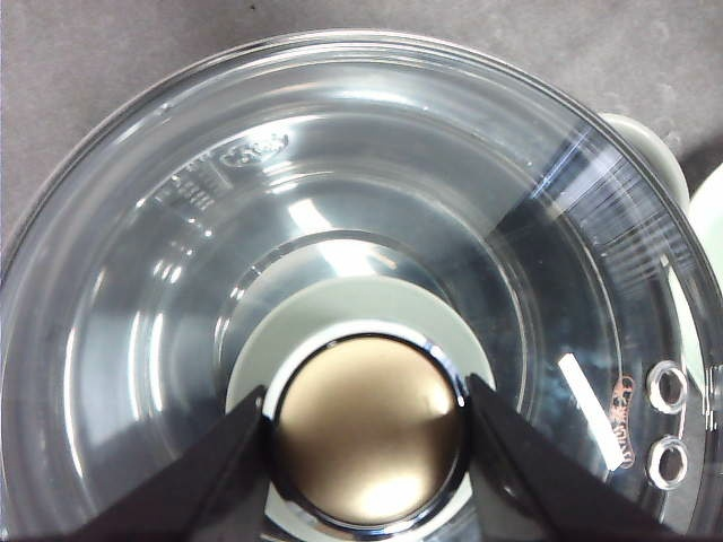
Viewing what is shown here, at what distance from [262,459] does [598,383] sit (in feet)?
0.473

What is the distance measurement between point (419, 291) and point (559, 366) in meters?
0.106

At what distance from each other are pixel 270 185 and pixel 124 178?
0.068 m

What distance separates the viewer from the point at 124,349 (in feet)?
0.724

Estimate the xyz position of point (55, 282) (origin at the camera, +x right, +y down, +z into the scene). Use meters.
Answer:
(-0.114, 0.005, 0.184)

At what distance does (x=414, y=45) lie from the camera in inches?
7.34

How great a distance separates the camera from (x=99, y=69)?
314mm

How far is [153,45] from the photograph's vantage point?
31.8 cm

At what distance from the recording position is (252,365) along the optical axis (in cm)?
14.0

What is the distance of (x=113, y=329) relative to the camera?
212 mm

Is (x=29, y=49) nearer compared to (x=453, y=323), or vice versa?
(x=453, y=323)

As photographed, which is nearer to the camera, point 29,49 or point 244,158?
point 244,158

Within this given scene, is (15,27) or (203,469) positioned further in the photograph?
(15,27)

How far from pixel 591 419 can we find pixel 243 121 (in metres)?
0.176

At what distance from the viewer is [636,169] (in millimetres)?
185

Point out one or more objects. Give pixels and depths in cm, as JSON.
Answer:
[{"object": "lid knob", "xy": [366, 435], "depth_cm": 10.3}]

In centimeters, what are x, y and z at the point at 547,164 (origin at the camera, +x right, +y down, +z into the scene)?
(6.8, -4.2, 20.4)

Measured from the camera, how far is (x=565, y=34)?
0.340m
